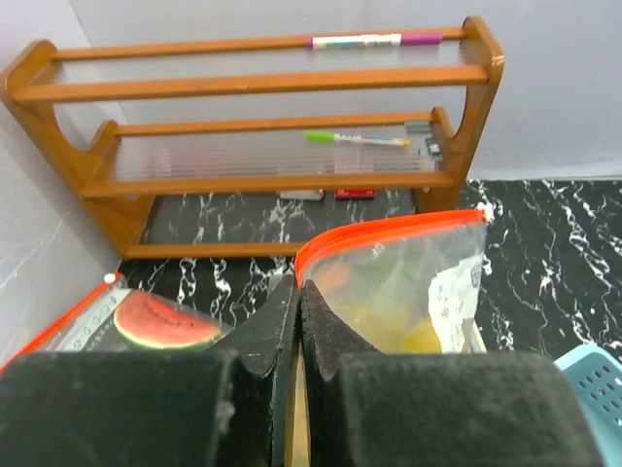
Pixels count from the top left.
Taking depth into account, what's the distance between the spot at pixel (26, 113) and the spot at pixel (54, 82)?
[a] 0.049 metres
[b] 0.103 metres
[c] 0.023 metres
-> a
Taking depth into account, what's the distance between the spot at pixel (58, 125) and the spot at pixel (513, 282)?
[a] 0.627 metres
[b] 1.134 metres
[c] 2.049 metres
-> a
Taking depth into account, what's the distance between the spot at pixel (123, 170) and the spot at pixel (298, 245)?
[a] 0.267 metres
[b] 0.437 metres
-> a
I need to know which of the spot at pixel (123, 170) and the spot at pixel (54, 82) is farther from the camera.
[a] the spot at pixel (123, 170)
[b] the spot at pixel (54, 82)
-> a
